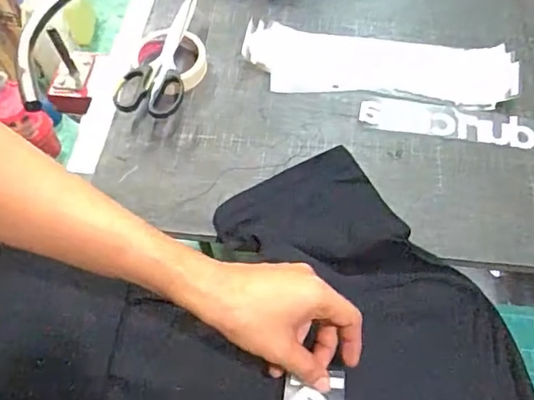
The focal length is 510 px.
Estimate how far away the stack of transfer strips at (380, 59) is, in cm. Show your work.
Endpoints: (241, 54), (519, 82)
Real size ≈ 35.0 cm
Size in pixels = √((519 - 241)² + (82 - 54)²) = 279 px
Depth = focal length × real size / size in pixels = 510 × 35.0 / 279 = 64.0 cm
